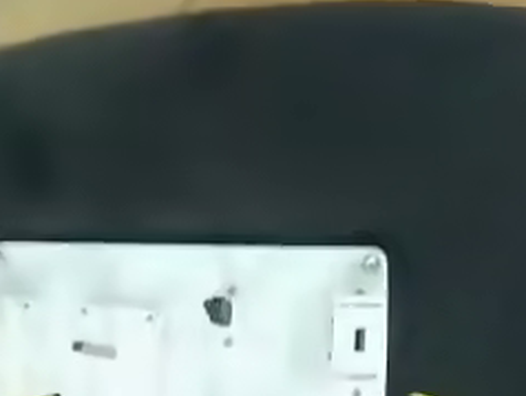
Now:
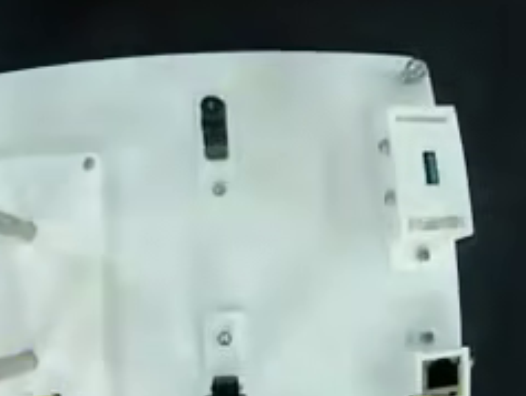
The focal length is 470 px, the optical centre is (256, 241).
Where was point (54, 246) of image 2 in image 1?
[126, 365]
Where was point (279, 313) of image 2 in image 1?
out of view
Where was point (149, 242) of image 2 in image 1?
[183, 369]
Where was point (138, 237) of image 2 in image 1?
[177, 366]
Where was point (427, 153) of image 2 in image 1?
[359, 330]
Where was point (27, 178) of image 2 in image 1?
[114, 319]
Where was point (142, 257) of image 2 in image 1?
[179, 378]
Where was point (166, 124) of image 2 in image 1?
[201, 296]
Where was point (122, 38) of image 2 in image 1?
[179, 227]
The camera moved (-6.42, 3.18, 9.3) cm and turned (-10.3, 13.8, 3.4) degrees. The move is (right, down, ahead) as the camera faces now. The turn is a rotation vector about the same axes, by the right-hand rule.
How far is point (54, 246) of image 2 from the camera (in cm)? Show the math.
In image 1: (126, 365)
Lens distortion: too large to triangulate
Depth ≈ 16.2 cm
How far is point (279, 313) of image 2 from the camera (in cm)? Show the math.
In image 1: out of view, so can't triangulate
Depth ≈ 16.2 cm
